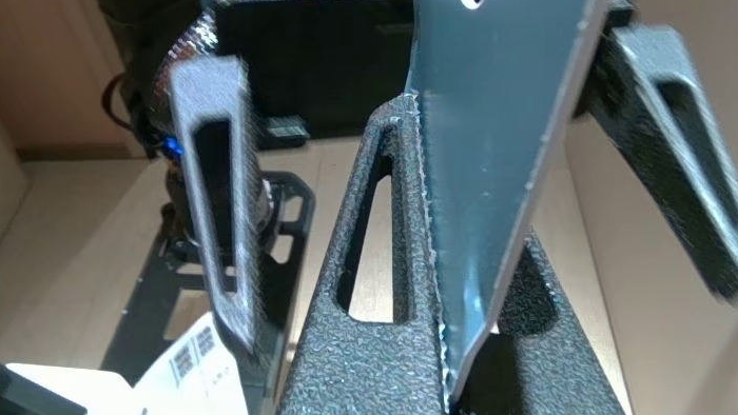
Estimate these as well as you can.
Looking through the camera, the spot at (134, 234) is about 1.45 meters away.
Seen from the camera, the spot at (629, 360) lies at a depth of 1.03 meters.
The range from the camera to the spot at (66, 190) is 1.61 meters.
Between the spot at (228, 393) and the spot at (53, 212), the one more in the foreground is the spot at (228, 393).
Measured point to point, the spot at (53, 212) and the spot at (66, 190) are 0.07 meters apart.
In camera coordinates, the spot at (570, 211) has a depth of 1.28 meters.
The spot at (42, 202) sits 1.60 meters from the camera.
